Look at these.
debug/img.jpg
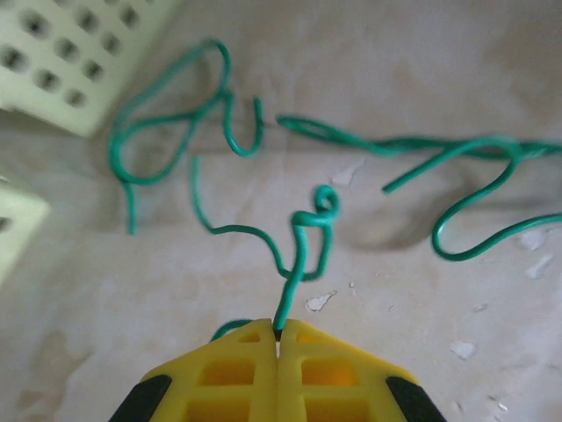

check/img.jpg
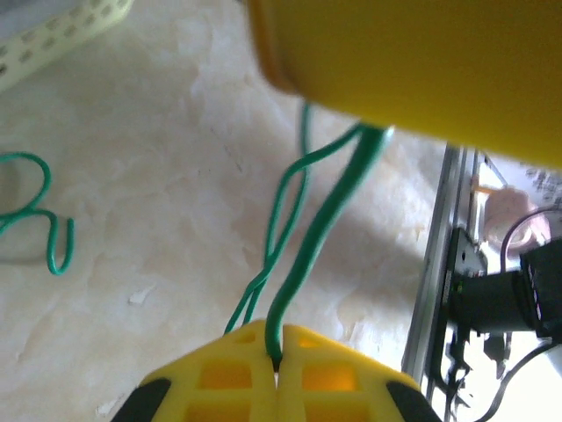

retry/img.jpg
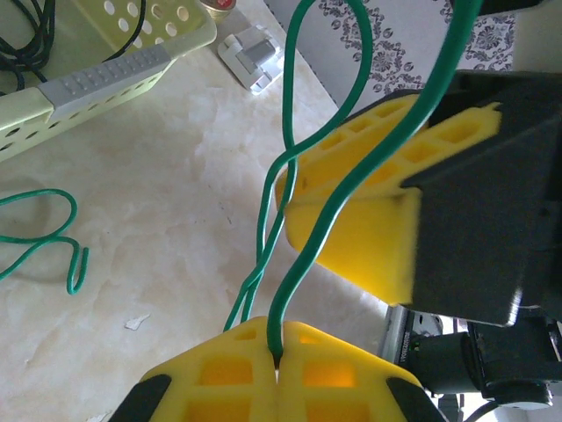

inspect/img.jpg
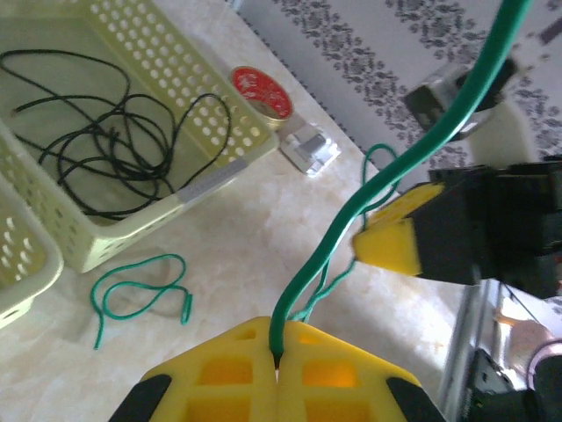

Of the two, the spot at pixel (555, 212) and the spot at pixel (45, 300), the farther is the spot at pixel (45, 300).
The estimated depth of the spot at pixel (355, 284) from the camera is 41.9 centimeters.
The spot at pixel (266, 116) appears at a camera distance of 43.7 centimeters.
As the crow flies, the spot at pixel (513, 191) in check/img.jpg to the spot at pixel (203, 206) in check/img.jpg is 44.2 centimeters.
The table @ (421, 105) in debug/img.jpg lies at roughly 14.2 centimeters from the camera.
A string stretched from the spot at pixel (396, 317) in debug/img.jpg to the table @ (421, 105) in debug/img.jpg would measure 8.6 centimeters.
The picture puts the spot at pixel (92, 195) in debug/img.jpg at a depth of 16.9 centimeters.
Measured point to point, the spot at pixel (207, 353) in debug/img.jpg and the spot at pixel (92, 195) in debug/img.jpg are 12.8 centimeters apart.
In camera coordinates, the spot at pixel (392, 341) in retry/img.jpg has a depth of 39.0 centimeters.
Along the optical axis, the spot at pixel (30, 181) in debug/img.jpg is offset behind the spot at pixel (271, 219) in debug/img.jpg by 3.0 centimeters.
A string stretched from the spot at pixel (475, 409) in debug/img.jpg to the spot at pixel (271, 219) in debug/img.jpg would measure 10.2 centimeters.
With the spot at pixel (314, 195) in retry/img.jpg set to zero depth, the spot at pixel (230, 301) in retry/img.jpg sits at 16.6 centimeters.
